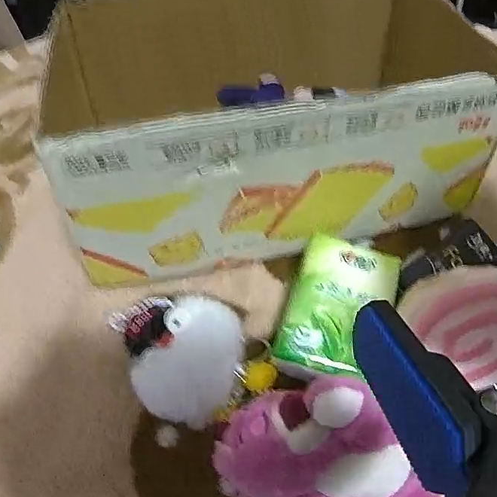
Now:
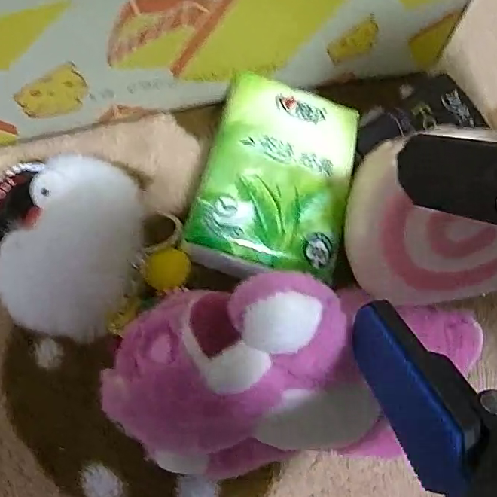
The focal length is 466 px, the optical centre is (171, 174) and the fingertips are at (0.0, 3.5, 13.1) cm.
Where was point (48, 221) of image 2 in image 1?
[178, 342]
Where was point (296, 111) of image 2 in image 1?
[354, 262]
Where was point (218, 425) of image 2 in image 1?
[293, 478]
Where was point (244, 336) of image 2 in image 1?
[313, 416]
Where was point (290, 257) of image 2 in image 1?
[347, 367]
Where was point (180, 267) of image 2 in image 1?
[269, 375]
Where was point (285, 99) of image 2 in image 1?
[346, 253]
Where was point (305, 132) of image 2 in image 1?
[360, 277]
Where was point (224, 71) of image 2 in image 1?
[302, 231]
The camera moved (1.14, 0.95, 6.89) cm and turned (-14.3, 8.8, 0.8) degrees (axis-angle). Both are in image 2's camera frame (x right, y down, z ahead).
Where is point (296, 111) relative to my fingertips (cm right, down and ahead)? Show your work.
Same point in image 1: (354, 262)
Lens distortion: too large to triangulate
Estimated depth ≈ 16.7 cm
Right of the camera = (x - centre x) * depth / focal length = (296 - 171) * 16.7 / 466 = 4.5 cm
Down from the camera = (y - centre y) * depth / focal length = (111 - 174) * 16.7 / 466 = -2.3 cm
From the fingertips = (right, down, depth) - fingertips = (4.5, -2.3, 16.7) - (0.0, 3.5, 13.1) = (4.5, -5.8, 3.6) cm
Would closing now pinch that exact spot? no
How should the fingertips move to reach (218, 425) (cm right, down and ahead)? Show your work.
Same point in image 1: (293, 478)
Lens distortion: too large to triangulate
Estimated depth ≈ 11.2 cm
Right of the camera ≈ 1.3 cm
Down from the camera ≈ 6.8 cm
From the fingertips = (right, down, depth) - fingertips = (1.3, 6.8, 11.2) - (0.0, 3.5, 13.1) = (1.3, 3.3, -1.9) cm
Would closing now pinch that exact spot? no
